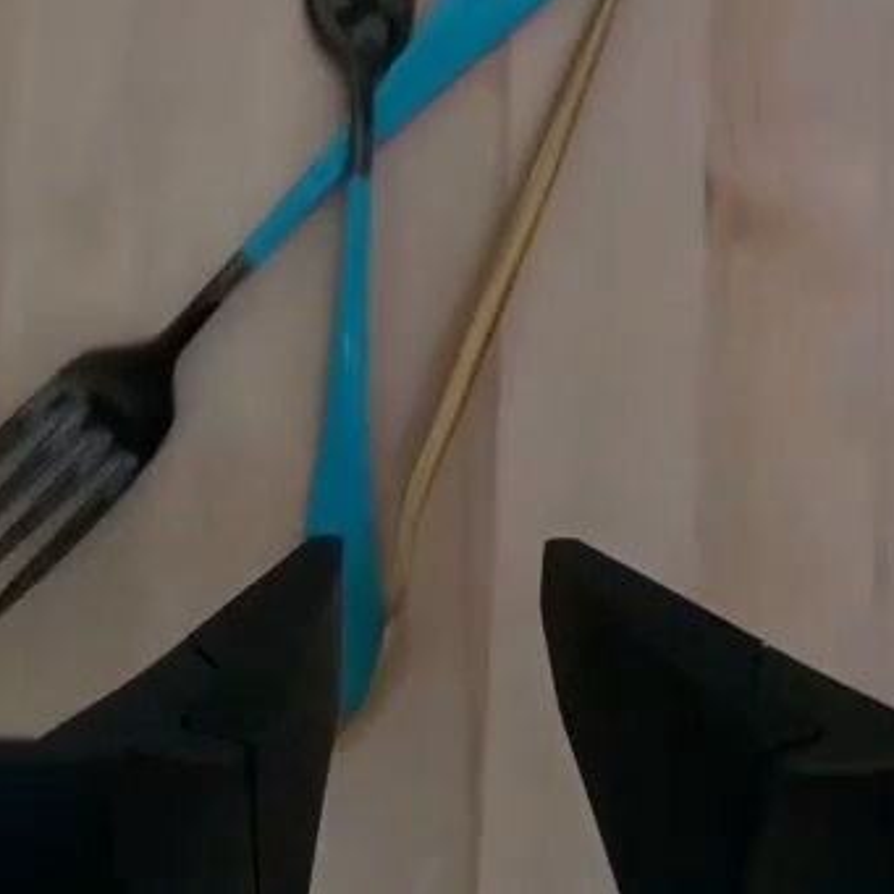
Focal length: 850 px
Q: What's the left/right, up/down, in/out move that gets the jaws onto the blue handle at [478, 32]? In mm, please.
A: right: 10, up: 73, forward: 89
